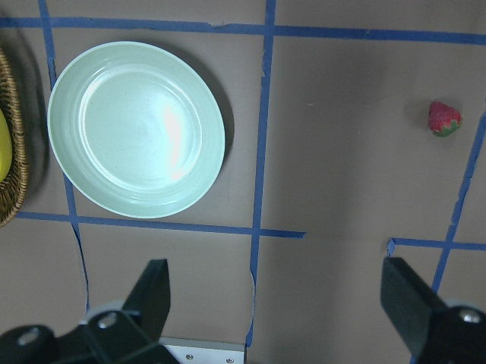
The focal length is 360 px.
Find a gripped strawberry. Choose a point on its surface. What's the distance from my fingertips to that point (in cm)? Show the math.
Where the fingertips would meet: at (274, 267), depth ≈ 15.9 cm
Gripped strawberry: at (444, 117), depth ≈ 35.6 cm
Forward = object depth - fingertip depth = 35.6 - 15.9 = 19.7 cm
Right of the fingertips ≈ 18.6 cm
Down from the fingertips ≈ -10.2 cm
Straight-line distance = sqrt(forward^2 + right^2 + down^2) = sqrt(19.7^2 + 18.6^2 + (-10.2)^2) = 28.9 cm
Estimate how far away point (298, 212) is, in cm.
43.4
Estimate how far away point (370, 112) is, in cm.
38.5
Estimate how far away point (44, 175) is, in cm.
43.8
